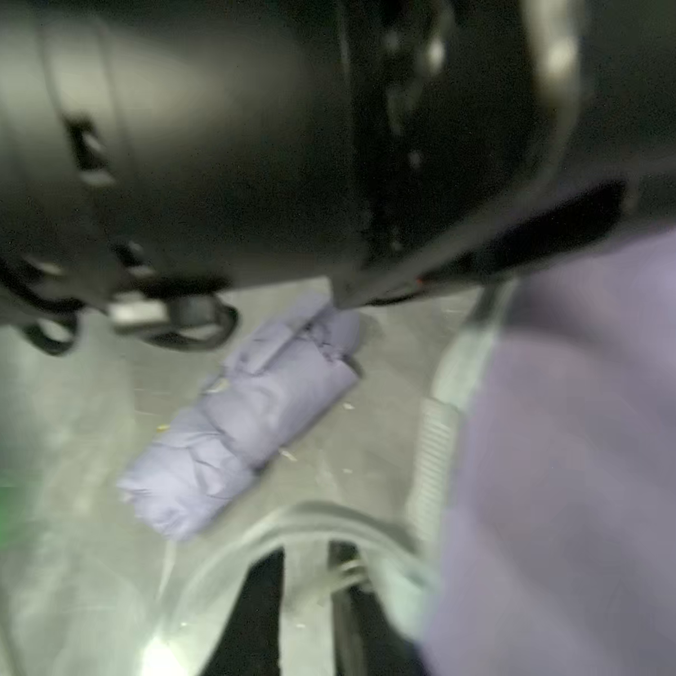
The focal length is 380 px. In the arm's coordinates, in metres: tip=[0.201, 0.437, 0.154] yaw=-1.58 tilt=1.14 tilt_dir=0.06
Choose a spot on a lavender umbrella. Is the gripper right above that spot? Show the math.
Lavender umbrella: at (241, 422)
Spot straight below the gripper: (334, 600)
Error right in the picture ≈ -0.045 m
Error up in the picture ≈ 0.075 m
Picture right, in the arm's axes = (cos(yaw), sin(yaw)) = (cos(-1.58), sin(-1.58)) = (-0.009, -1.000)
Picture up, in the arm's axes = (-sin(yaw), cos(yaw)) = (1.000, -0.009)
Move = error right × picture right + error up × picture up = -0.045 × (-0.009, -1.000) + 0.075 × (1.000, -0.009) = (0.075, 0.044) m
New position = tip + move = (0.201, 0.437) + (0.075, 0.044) = (0.276, 0.481) m
Distance to move = √(0.075² + 0.044²) = 0.087 m
Lined up (within 0.02 m)? 0.087 ≥ 0.02, so no
